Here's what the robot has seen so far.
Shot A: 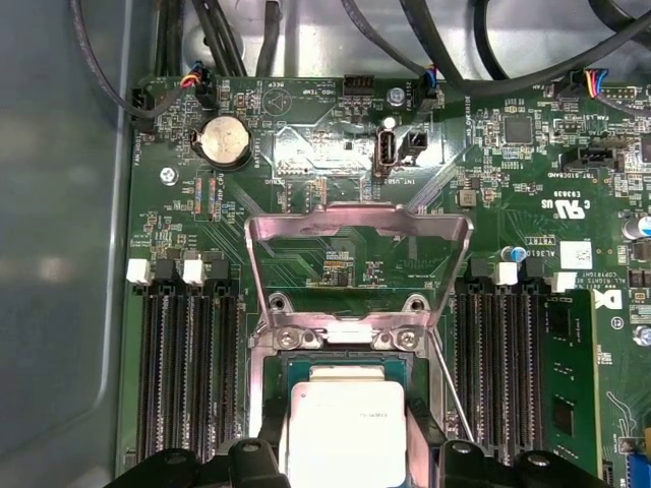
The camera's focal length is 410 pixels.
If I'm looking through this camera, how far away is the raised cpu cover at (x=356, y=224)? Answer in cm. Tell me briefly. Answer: Roughly 16.5cm.
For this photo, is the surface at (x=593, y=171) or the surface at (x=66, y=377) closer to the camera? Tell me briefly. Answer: Going with the surface at (x=66, y=377).
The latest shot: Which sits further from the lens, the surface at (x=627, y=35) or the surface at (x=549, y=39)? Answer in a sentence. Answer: The surface at (x=549, y=39) lies farther out.
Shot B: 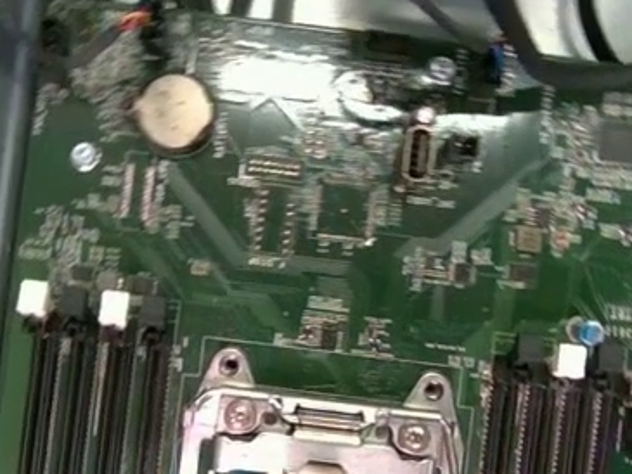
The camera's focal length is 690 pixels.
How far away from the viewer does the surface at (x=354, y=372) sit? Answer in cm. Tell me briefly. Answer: Somewhere near 18.6cm.
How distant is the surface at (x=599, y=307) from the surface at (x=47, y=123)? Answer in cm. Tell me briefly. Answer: Estimated: 16.1cm.
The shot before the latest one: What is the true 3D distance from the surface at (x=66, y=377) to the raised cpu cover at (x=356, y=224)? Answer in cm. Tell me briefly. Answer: About 11.6cm apart.
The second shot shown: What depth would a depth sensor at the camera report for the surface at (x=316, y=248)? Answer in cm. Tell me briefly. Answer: Estimated at 18.9cm.
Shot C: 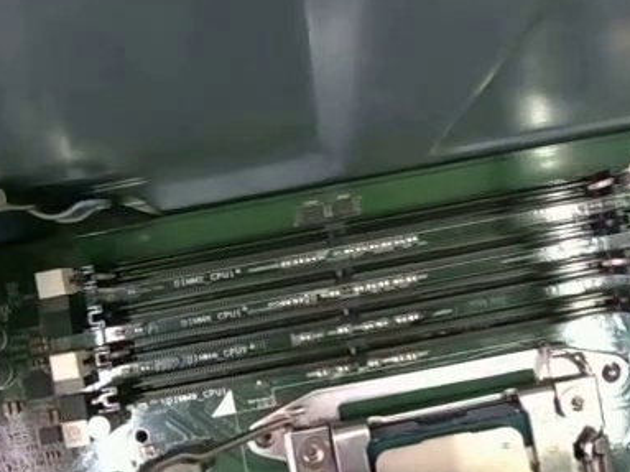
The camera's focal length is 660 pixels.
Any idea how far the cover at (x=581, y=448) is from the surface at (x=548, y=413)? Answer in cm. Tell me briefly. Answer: 1.3cm or so.
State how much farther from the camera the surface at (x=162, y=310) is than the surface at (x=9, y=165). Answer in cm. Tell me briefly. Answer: Around 5.4cm deeper.
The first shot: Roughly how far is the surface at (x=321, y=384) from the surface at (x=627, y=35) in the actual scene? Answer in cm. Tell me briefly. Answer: 18.0cm or so.
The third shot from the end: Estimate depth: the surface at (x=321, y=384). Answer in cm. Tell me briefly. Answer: 15.1cm from the camera.
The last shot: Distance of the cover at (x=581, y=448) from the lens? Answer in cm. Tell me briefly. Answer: About 16.4cm.
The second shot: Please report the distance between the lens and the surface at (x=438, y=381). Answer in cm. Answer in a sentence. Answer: Its depth is about 18.7cm.
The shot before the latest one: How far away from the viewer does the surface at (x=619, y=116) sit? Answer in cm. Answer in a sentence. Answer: The surface at (x=619, y=116) sits about 19.9cm away.
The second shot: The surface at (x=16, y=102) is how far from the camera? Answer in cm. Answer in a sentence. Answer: The camera is 18.3cm from the surface at (x=16, y=102).
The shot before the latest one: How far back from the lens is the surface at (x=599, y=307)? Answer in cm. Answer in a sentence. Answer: It's about 19.3cm away.
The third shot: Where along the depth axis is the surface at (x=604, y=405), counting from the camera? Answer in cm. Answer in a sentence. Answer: The camera is 17.0cm from the surface at (x=604, y=405).
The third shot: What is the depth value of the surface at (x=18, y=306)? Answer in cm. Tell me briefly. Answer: Somewhere near 17.5cm.
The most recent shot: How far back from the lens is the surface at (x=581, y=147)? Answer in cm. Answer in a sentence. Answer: The depth is 17.4cm.
